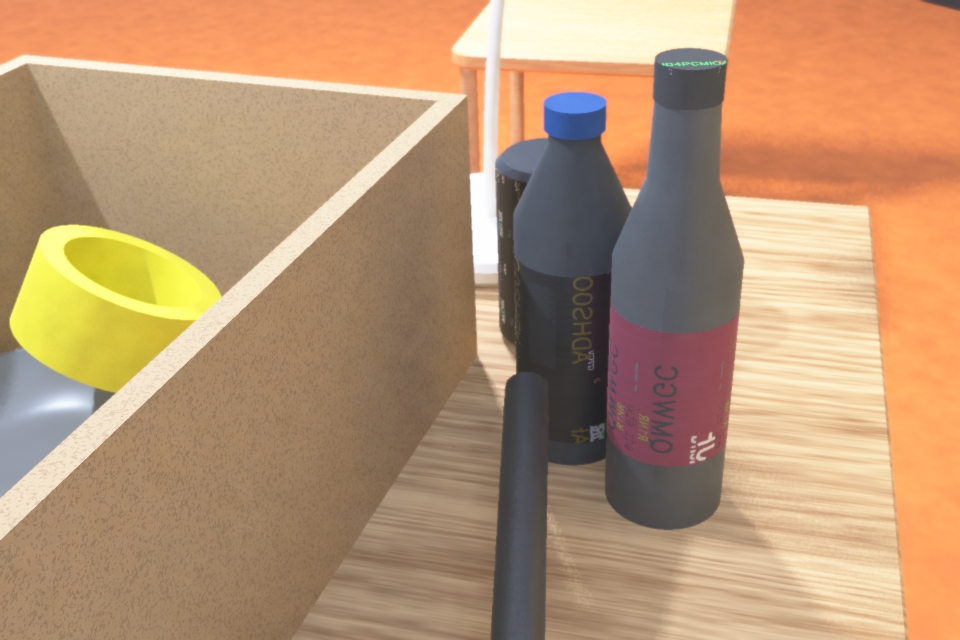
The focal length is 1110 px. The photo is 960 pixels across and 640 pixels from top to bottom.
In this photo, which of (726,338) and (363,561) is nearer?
(726,338)

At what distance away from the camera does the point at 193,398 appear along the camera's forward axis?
0.395 metres

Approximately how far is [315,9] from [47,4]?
98.4cm

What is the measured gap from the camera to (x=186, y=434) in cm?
39.4

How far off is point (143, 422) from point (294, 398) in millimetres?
107

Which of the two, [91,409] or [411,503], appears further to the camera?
[91,409]

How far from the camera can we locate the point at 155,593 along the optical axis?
1.281ft

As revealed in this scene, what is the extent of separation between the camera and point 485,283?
0.771 meters

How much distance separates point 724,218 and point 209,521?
25.1 cm

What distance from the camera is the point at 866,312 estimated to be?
0.731 m

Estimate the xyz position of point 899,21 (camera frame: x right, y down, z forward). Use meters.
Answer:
(1.285, -0.914, 3.414)

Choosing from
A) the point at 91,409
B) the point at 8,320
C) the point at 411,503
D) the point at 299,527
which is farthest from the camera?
the point at 8,320

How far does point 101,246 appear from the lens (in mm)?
629

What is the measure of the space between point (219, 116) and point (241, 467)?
0.972ft

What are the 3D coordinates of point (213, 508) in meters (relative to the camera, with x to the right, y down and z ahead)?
(-0.100, 0.071, 0.420)

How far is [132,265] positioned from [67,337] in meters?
0.088

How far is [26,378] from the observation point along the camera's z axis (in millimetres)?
656

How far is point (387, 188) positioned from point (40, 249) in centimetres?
19.0

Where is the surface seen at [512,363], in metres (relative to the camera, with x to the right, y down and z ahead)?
(0.020, 0.027, 0.692)

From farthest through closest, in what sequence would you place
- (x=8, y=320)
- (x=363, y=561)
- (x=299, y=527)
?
(x=8, y=320)
(x=363, y=561)
(x=299, y=527)

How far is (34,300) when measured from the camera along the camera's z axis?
57.2 centimetres

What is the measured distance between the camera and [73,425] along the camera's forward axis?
63.8 centimetres

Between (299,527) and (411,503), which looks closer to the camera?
(299,527)
